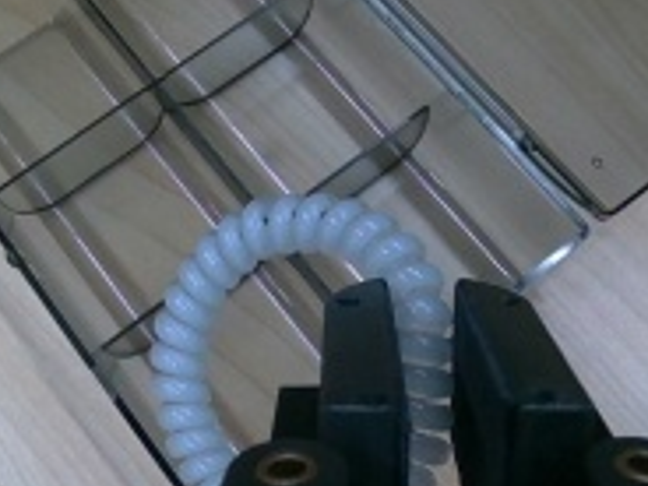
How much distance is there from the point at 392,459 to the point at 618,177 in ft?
0.664

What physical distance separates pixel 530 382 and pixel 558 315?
0.551ft

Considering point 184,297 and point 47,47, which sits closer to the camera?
point 184,297

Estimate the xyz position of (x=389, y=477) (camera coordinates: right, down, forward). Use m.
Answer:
(0.006, 0.023, 0.074)

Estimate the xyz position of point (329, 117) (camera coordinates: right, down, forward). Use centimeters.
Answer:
(0.2, -4.2, 26.0)

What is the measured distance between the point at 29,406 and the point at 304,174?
0.112 m

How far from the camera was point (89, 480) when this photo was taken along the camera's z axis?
22.6 cm

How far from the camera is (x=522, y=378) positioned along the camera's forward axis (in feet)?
0.255

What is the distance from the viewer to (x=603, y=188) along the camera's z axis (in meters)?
0.249

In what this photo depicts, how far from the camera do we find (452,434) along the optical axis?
10.2 centimetres

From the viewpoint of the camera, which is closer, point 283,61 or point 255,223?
point 255,223

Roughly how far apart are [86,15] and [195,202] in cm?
8.0

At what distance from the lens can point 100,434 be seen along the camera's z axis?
0.756 ft

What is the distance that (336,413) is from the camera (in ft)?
0.242

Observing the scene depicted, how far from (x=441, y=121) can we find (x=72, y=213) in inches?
4.92

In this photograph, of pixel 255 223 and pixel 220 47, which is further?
pixel 220 47

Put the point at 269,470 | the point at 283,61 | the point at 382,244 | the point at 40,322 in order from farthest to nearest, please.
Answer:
the point at 283,61 → the point at 40,322 → the point at 382,244 → the point at 269,470

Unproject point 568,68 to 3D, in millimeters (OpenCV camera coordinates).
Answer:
(84, -60, 263)

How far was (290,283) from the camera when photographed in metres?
0.242

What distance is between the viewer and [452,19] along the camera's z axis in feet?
0.890

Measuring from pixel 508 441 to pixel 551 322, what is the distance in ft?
0.559

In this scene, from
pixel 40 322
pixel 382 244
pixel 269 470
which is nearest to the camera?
pixel 269 470

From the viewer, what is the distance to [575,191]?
0.204m
